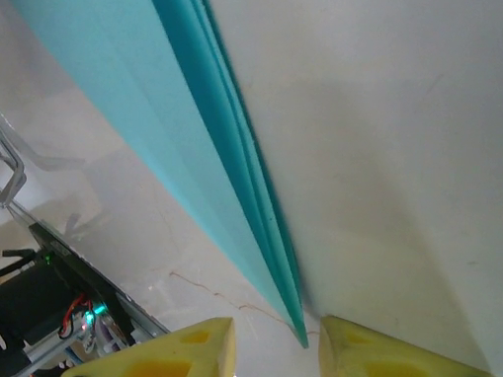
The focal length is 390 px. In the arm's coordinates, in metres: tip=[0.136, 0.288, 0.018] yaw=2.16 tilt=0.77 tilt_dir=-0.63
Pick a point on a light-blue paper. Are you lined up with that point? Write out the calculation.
Light-blue paper: at (126, 25)
Spot straight below the gripper: (289, 324)
Gap right in the picture ≈ -0.050 m
Gap up in the picture ≈ 0.061 m
Picture right, in the arm's axes = (cos(yaw), sin(yaw)) = (cos(2.16), sin(2.16)) = (-0.556, 0.831)
Picture up, in the arm's axes = (-sin(yaw), cos(yaw)) = (-0.831, -0.556)
Move = gap right × picture right + gap up × picture up = -0.050 × (-0.556, 0.831) + 0.061 × (-0.831, -0.556) = (-0.023, -0.075) m
Goal = tip + move = (0.136, 0.288) + (-0.023, -0.075) = (0.113, 0.213) m
Distance to move = √((-0.023)² + (-0.075)²) = 0.078 m
Lined up (within 0.02 m)? 0.078 ≥ 0.02, so no
